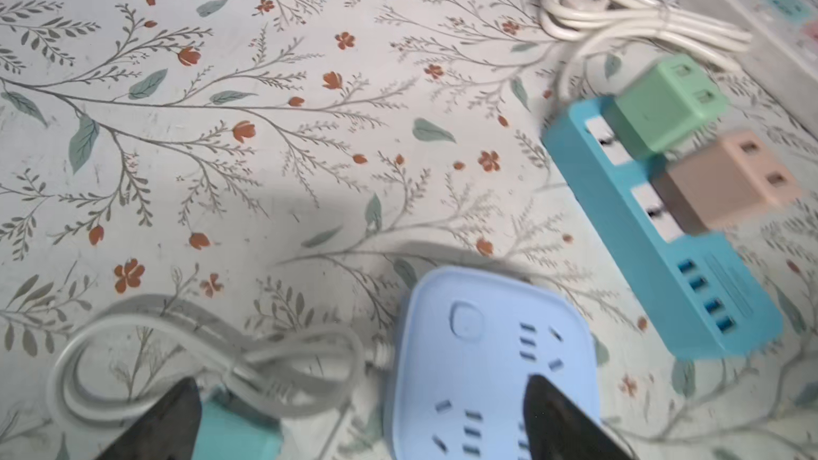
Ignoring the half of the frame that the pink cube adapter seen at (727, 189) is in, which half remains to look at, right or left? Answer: left
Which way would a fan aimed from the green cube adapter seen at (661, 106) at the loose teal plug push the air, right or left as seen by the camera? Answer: left
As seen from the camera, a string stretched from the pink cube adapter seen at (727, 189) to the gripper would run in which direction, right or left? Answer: left
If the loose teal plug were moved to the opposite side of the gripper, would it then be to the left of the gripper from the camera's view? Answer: no
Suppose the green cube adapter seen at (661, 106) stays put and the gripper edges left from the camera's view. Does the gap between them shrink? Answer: no
